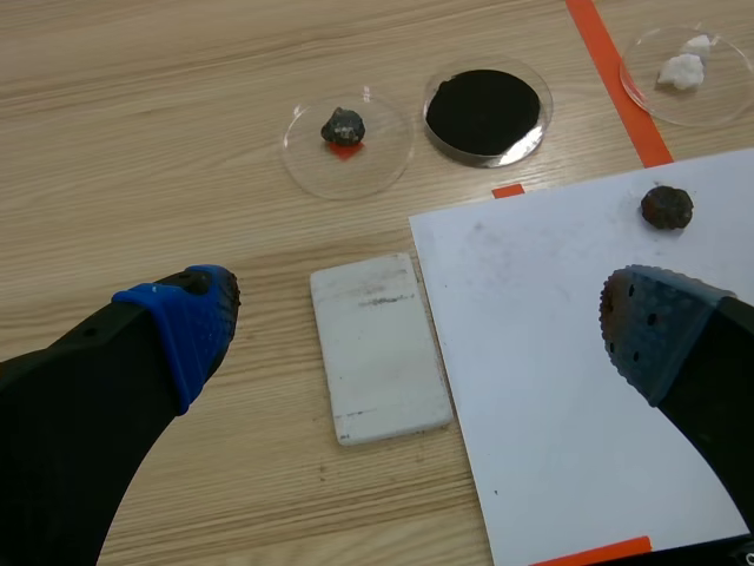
Of the white slab at <385, 382> and the dark brown mineral at <666, 205>, the more compact one in real life is the dark brown mineral.
The horizontal direction the dark brown mineral at <666, 205> must move in the image to reach the white slab at <385, 382> is left.
In image terms, the vertical direction the white slab at <385, 382> must move to reach the dark brown mineral at <666, 205> is up.
